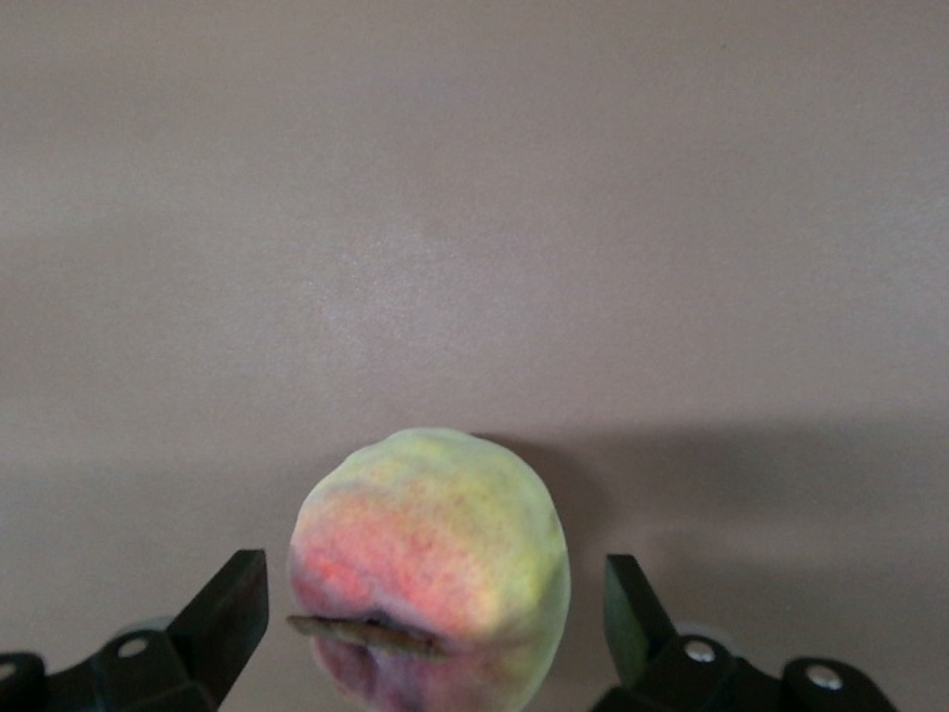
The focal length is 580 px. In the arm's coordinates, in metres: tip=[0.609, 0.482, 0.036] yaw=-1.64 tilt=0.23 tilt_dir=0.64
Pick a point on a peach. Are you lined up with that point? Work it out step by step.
Peach: at (430, 570)
Where the gripper would land: (440, 567)
Offset right in the image ≈ 0.003 m
Offset up in the image ≈ 0.008 m
Image right, in the arm's axes = (cos(yaw), sin(yaw)) = (cos(-1.64), sin(-1.64)) = (-0.069, -0.998)
Image up, in the arm's axes = (-sin(yaw), cos(yaw)) = (0.998, -0.069)
Move = offset right × image right + offset up × image up = 0.003 × (-0.069, -0.998) + 0.008 × (0.998, -0.069) = (0.008, -0.004) m
Goal = tip + move = (0.609, 0.482) + (0.008, -0.004) = (0.617, 0.478) m
Length of the move = √(0.008² + (-0.004)²) = 0.009 m
Lined up (within 0.02 m)? 0.009 < 0.02, so yes
